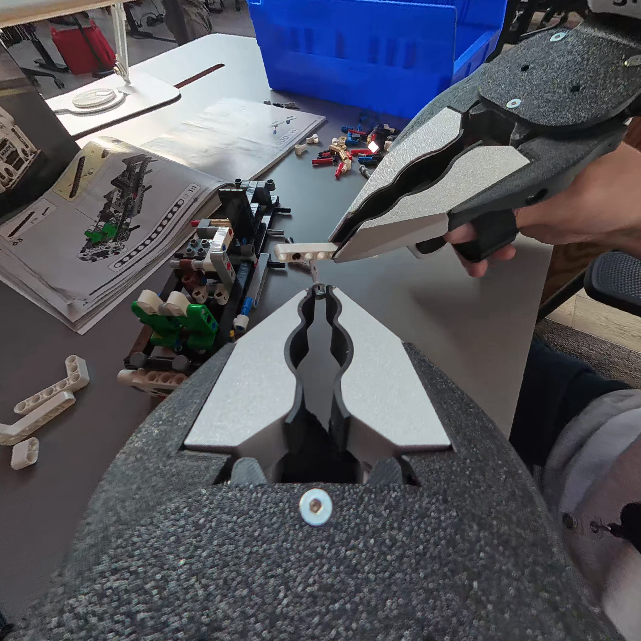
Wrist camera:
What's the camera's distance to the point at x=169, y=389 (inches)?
Its depth is about 6.2 inches.
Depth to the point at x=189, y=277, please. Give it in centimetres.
I'd estimate 17.9 centimetres.
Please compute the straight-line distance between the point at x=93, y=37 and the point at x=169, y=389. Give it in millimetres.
Estimated: 4275 millimetres.
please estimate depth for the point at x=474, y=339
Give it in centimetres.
Looks like 18.6 centimetres.
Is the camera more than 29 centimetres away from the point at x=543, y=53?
No.
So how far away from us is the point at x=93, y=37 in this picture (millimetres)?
2612 millimetres from the camera.
